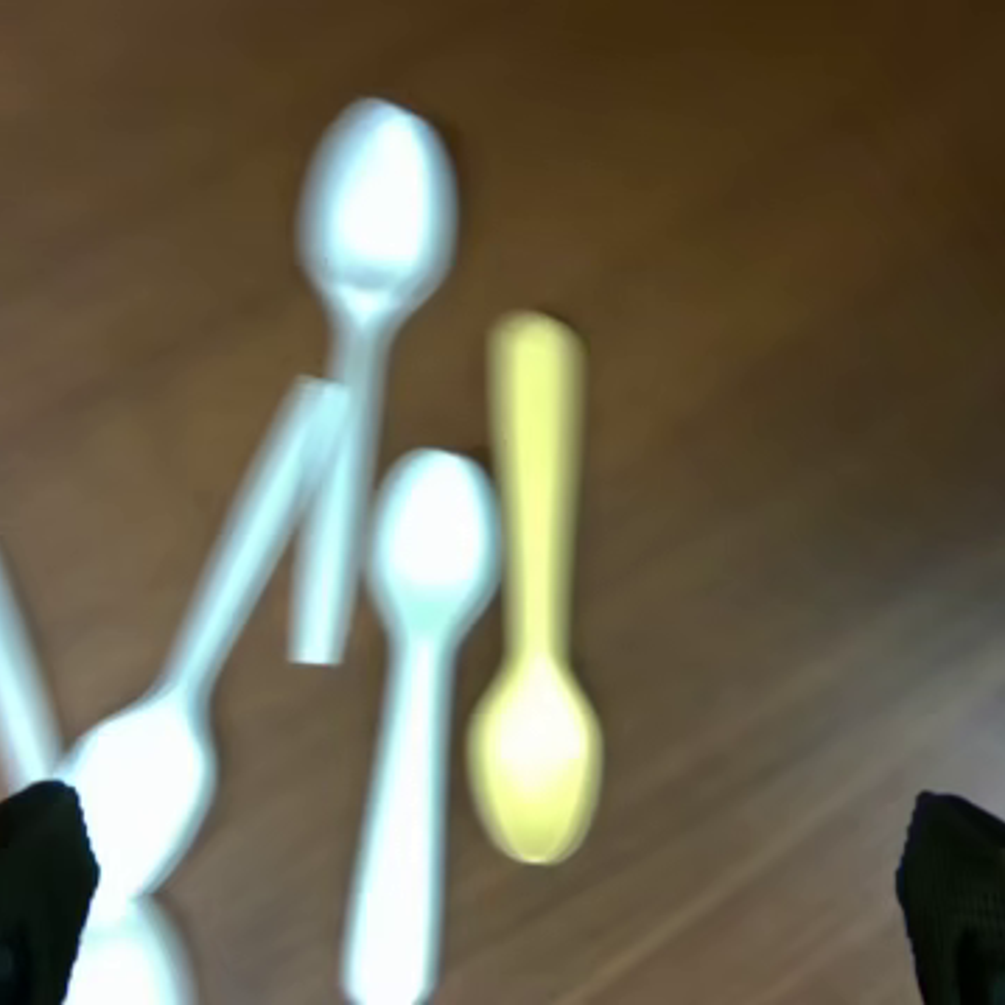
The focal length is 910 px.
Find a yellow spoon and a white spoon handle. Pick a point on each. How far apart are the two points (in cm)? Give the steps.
Yellow spoon: at (536, 729), depth: about 26.7 cm
White spoon handle: at (384, 967), depth: about 26.1 cm
Gap in the image plane: about 8.1 cm
Depth gap = 26.7 - 26.1 = 0.6 cm
Straight-line distance = sqrt(gap in the image plane^2 + depth gap^2) = sqrt(8.1^2 + 0.6^2) = 8.1 cm
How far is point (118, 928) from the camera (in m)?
0.257
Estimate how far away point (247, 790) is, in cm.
26.6
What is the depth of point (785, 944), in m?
0.267
